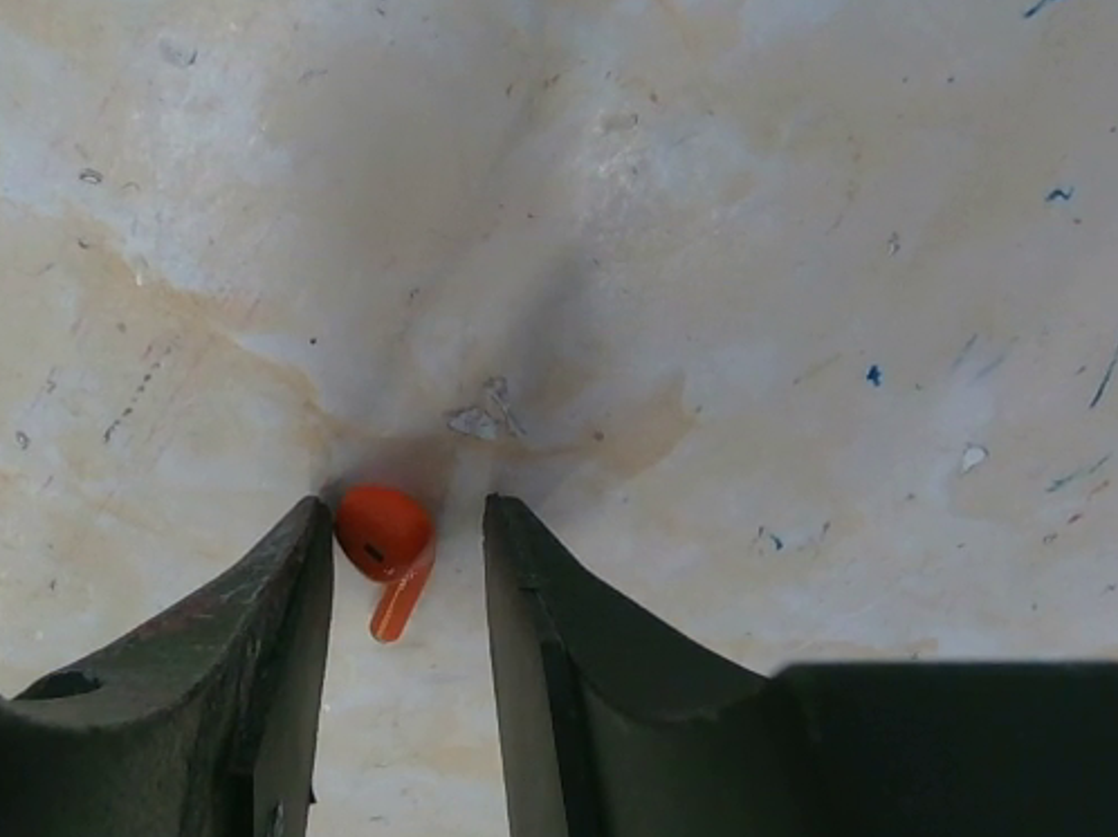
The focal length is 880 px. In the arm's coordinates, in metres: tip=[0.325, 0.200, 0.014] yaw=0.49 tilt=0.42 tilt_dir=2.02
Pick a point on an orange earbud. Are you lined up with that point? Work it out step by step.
Orange earbud: pixel (382, 528)
Going straight down, the gripper lands at: (413, 510)
Offset right in the picture ≈ -0.005 m
Offset up in the picture ≈ -0.003 m
Picture right, in the arm's axes = (cos(yaw), sin(yaw)) = (cos(0.49), sin(0.49)) = (0.882, 0.471)
Picture up, in the arm's axes = (-sin(yaw), cos(yaw)) = (-0.471, 0.882)
Move = offset right × picture right + offset up × picture up = -0.005 × (0.882, 0.471) + (-0.003) × (-0.471, 0.882) = (-0.003, -0.005) m
New position = tip + move = (0.325, 0.200) + (-0.003, -0.005) = (0.322, 0.195) m
Length of the move = √((-0.003)² + (-0.005)²) = 0.006 m
Lined up (within 0.02 m)? 0.006 < 0.02, so yes
